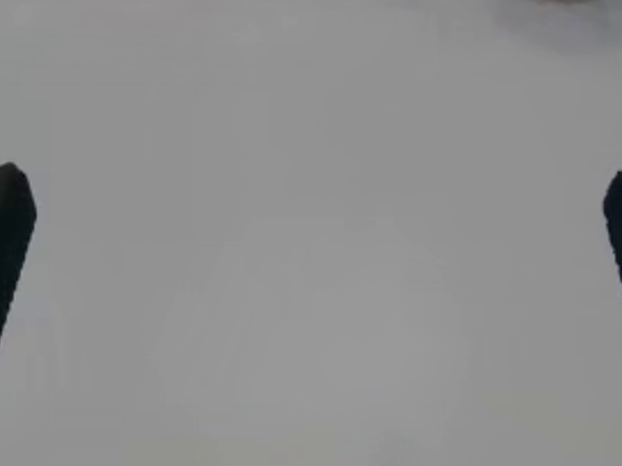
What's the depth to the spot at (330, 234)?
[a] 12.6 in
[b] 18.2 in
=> [a] 12.6 in
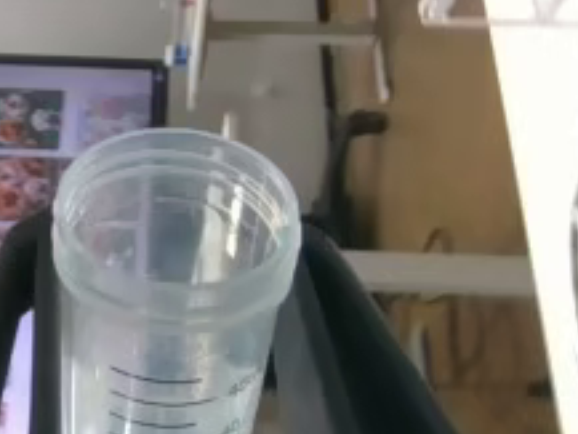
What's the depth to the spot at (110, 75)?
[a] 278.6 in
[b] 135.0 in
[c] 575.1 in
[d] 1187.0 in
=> [b] 135.0 in
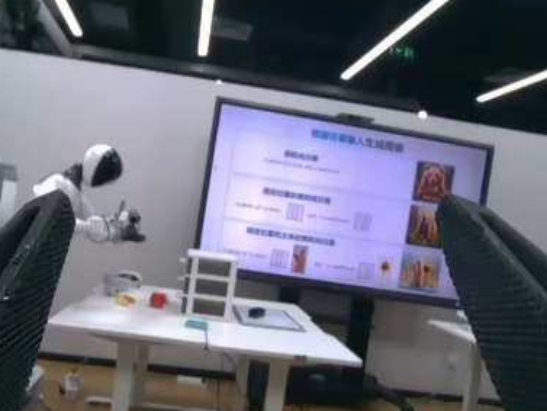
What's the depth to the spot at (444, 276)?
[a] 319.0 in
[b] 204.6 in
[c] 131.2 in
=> [c] 131.2 in
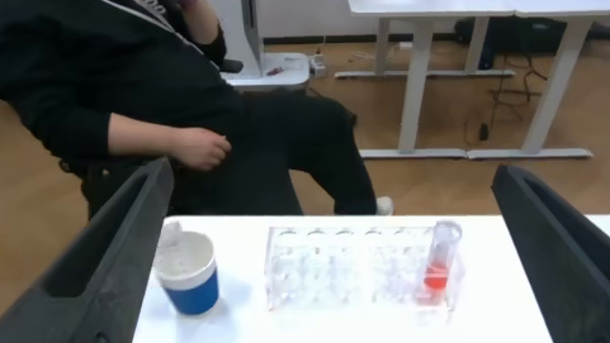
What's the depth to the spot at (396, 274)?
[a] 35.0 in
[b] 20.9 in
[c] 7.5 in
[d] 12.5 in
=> [b] 20.9 in
